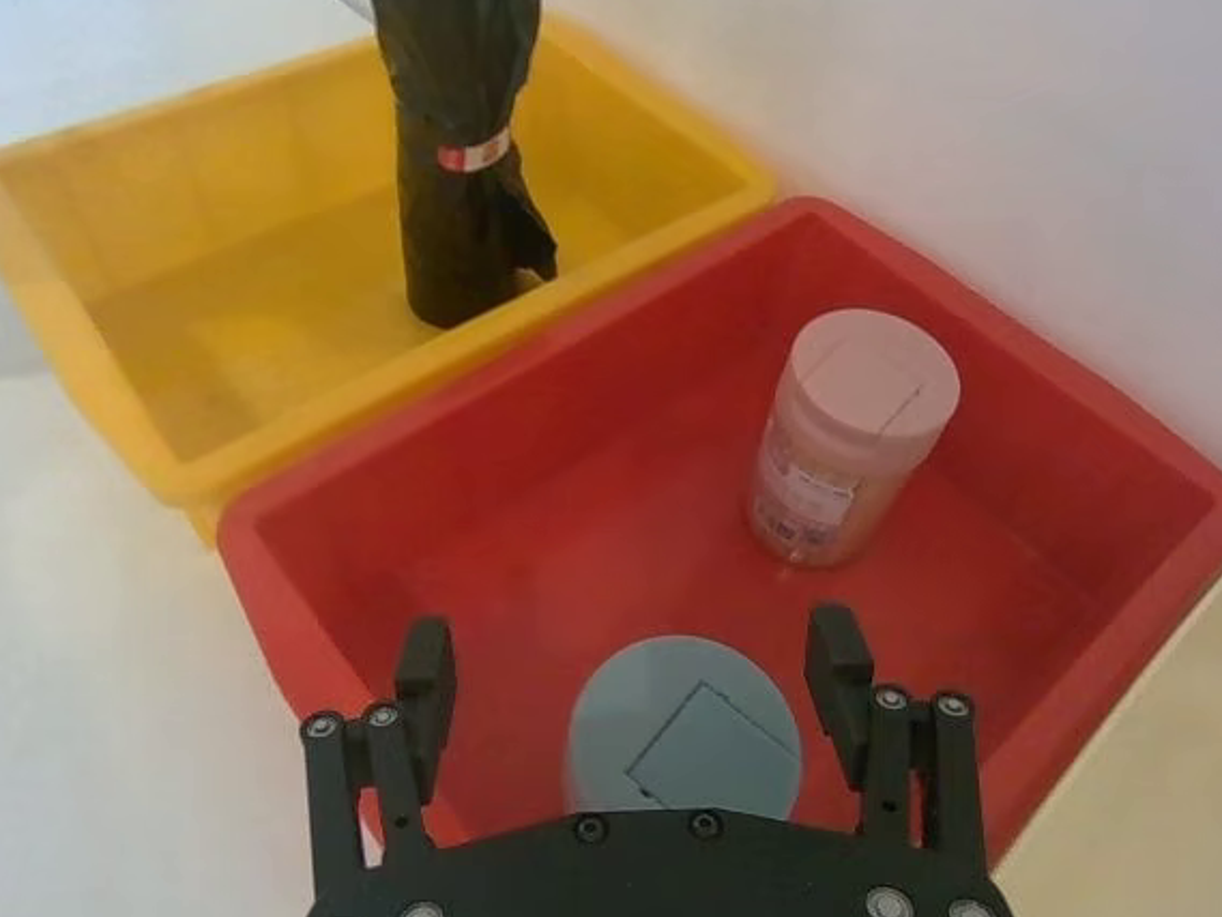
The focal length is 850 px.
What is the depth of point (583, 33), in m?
0.374
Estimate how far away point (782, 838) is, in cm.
10.9
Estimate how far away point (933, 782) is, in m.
0.135
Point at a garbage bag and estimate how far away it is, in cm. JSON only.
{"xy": [462, 153], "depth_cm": 27.5}
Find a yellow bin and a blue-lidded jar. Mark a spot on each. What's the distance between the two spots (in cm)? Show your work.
Yellow bin: at (99, 368), depth: about 24.4 cm
Blue-lidded jar: at (684, 739), depth: about 17.3 cm
Gap in the image plane: about 18.3 cm
Depth gap = 24.4 - 17.3 = 7.1 cm
Total distance = sqrt(gap in the image plane^2 + depth gap^2) = sqrt(18.3^2 + 7.1^2) = 19.6 cm
